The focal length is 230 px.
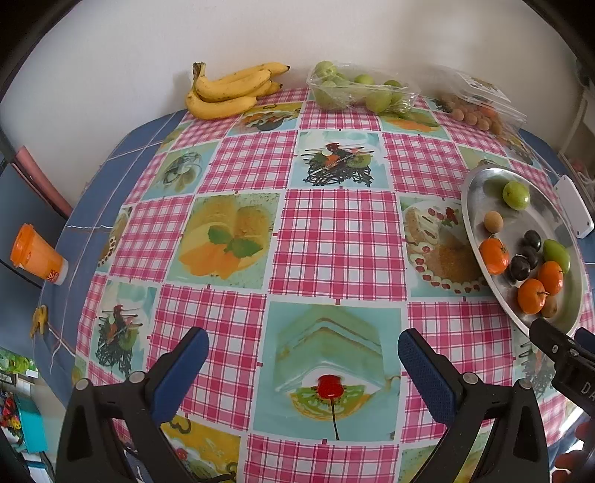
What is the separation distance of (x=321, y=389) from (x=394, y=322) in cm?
8.1

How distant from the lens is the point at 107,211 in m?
0.301

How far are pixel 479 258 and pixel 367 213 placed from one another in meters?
0.121

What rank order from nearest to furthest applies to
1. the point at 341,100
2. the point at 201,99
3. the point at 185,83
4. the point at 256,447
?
the point at 256,447, the point at 341,100, the point at 201,99, the point at 185,83

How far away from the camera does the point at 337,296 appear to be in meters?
0.191

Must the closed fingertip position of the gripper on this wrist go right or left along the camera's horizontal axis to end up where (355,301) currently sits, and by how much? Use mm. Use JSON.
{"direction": "right", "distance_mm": 46}

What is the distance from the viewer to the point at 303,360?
0.170 metres

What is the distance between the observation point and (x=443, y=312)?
0.171m

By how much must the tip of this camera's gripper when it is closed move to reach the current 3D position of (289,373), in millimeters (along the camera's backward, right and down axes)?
(-36, -9, 55)

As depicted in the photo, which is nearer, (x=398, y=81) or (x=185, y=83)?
(x=398, y=81)

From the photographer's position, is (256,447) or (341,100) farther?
(341,100)

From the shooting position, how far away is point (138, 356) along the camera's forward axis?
0.603ft

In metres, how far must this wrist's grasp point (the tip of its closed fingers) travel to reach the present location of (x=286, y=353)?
0.060

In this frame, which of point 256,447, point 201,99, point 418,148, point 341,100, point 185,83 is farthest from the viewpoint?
point 185,83

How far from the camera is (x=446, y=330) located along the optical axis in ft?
0.536

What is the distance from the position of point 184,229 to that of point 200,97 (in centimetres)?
32.5

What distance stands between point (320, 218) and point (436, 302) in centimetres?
13.9

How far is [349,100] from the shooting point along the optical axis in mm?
289

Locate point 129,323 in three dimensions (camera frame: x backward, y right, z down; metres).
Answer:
(-0.201, -0.198, 0.072)

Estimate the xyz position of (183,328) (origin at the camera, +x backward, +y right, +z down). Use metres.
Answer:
(-0.193, -0.113, 0.065)

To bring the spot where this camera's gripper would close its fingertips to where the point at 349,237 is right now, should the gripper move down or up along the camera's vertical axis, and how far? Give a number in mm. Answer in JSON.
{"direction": "up", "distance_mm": 58}

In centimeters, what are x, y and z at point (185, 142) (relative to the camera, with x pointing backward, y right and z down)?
(-34.3, -21.5, -22.0)

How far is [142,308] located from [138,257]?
0.074m

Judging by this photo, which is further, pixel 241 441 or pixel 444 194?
pixel 444 194

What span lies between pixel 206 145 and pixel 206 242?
201 millimetres

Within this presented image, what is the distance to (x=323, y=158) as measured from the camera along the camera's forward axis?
10.64 inches

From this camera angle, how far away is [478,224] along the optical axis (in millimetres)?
201
